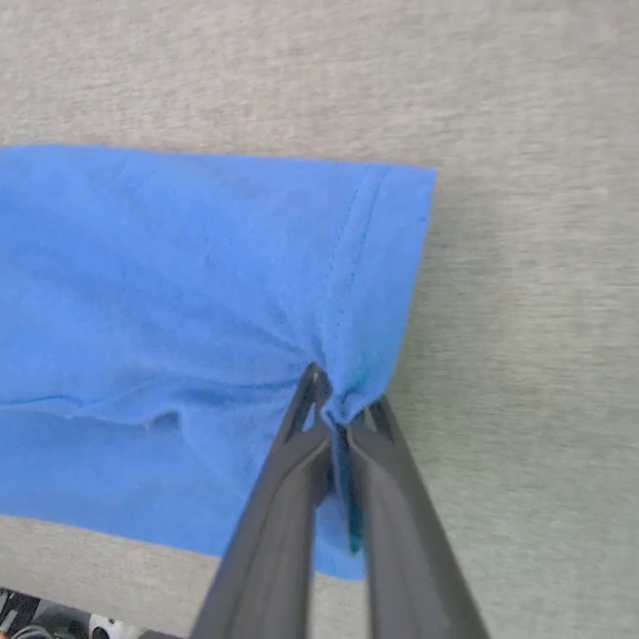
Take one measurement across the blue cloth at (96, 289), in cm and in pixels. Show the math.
Physical size ≈ 12.9 cm
Endpoints: (83, 527), (105, 148)
Size in the image = √((105 − 83)² + (527 − 148)²) = 380 px
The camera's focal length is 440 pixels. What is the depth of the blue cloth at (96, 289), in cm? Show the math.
Distance = focal length × physical size / size in the image = 440 × 12.9 / 380 = 14.9 cm
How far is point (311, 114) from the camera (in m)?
0.13
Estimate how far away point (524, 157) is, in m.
0.12
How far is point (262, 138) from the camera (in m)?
0.14
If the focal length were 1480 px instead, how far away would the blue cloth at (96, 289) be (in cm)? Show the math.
Distance = focal length × physical size / size in the image = 1480 × 12.9 / 380 = 50.2 cm
